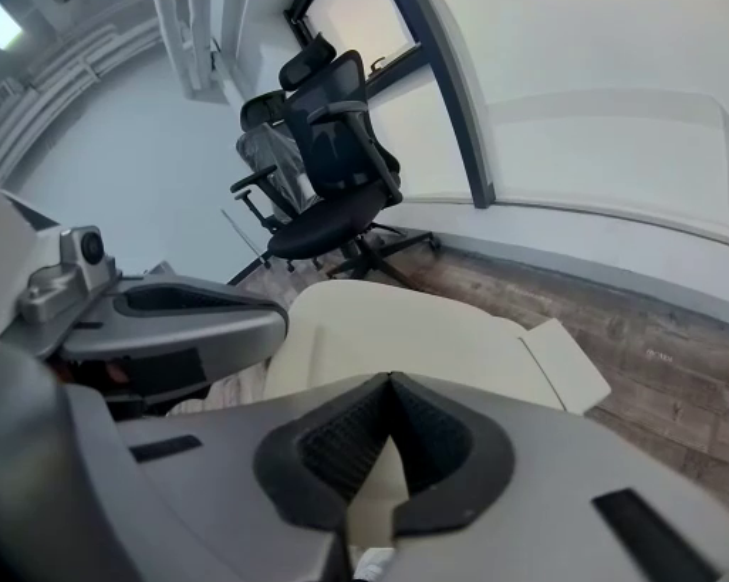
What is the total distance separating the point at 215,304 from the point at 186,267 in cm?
275.0

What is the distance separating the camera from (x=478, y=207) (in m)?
0.99

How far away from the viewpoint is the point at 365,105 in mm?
536

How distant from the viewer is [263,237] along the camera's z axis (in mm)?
2407

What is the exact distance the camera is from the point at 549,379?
0.16m

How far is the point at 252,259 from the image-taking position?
242.5 centimetres

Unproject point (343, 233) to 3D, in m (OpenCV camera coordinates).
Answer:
(-0.066, -0.172, 0.626)

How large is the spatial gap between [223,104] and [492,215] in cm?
280.2

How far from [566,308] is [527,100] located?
0.80 m

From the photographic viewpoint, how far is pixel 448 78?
59.3 centimetres

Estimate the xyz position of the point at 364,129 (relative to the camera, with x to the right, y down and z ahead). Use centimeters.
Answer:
(-1.0, -49.4, 55.2)

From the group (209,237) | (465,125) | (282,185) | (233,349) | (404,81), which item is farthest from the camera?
(209,237)

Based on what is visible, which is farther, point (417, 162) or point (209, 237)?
point (209, 237)

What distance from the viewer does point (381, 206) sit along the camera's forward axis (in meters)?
0.70

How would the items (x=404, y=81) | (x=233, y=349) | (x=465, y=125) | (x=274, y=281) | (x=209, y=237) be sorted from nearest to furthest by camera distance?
(x=233, y=349) < (x=465, y=125) < (x=404, y=81) < (x=274, y=281) < (x=209, y=237)

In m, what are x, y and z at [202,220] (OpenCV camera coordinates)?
(-1.791, -0.721, 1.993)

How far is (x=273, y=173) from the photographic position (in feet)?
3.56

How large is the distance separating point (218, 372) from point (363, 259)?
0.96 metres

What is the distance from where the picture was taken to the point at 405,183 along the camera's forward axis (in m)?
1.44

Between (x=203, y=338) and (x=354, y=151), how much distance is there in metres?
0.97

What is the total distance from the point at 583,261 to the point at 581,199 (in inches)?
14.38

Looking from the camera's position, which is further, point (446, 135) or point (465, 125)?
point (446, 135)

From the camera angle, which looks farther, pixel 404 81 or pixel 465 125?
pixel 404 81
